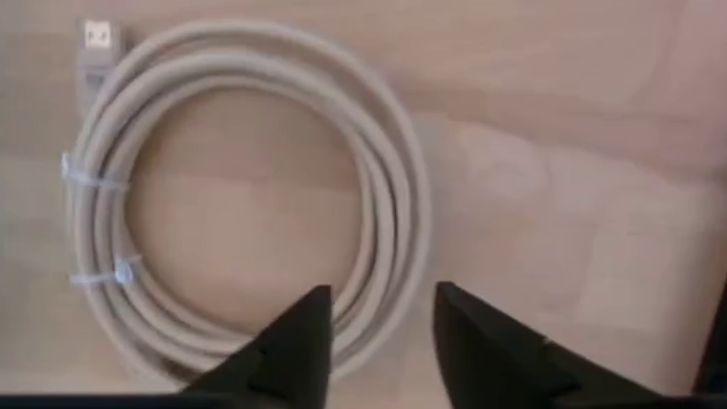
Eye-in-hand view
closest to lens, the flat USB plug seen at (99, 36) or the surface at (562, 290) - the flat USB plug seen at (99, 36)
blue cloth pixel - no blue cloth in this image
